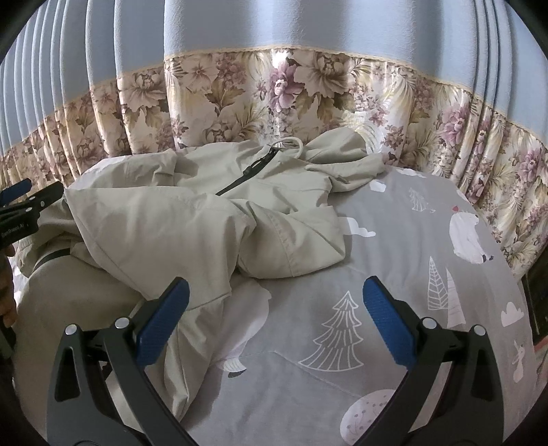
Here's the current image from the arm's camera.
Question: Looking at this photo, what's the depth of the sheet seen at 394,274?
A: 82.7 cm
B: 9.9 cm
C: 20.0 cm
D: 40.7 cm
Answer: C

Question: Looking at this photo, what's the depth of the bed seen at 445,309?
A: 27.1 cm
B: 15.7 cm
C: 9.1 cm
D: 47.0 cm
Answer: B

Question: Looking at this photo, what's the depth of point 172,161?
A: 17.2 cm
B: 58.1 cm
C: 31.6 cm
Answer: C

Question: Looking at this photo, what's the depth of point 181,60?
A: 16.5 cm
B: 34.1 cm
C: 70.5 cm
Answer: B

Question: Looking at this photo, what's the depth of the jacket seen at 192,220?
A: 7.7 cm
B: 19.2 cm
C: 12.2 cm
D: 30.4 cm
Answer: B

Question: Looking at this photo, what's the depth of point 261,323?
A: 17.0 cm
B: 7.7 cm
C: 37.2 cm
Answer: A

